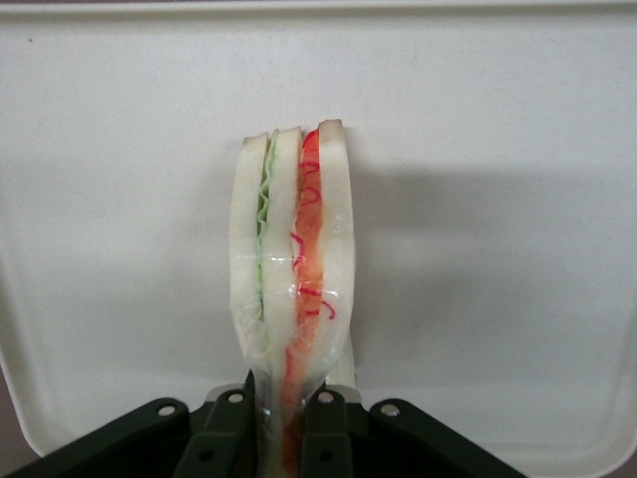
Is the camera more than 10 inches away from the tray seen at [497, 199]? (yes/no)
no
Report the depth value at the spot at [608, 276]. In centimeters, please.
20.8 centimeters
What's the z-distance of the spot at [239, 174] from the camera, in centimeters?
15.2 centimeters
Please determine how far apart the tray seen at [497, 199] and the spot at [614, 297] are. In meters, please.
0.090 meters
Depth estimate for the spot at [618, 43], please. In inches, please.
6.8 inches
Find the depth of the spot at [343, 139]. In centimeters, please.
16.0 centimeters
